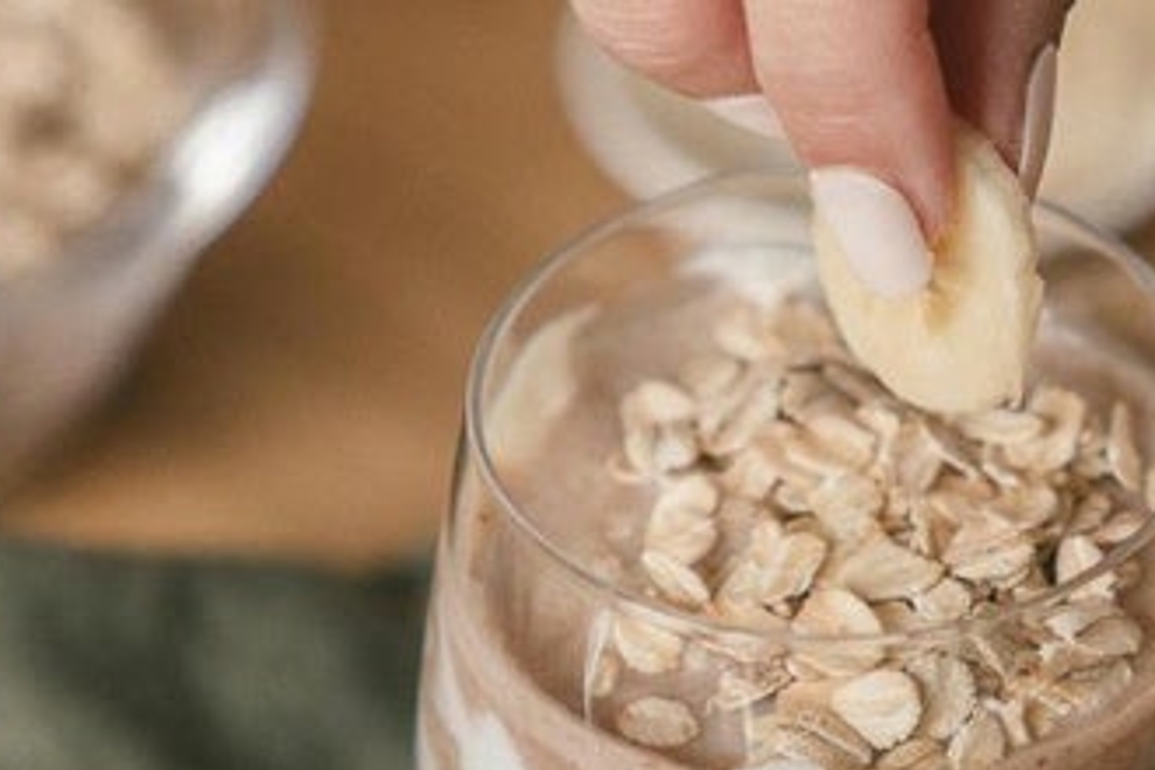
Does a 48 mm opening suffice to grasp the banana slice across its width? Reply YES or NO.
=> YES
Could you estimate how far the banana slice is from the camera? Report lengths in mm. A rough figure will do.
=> 478
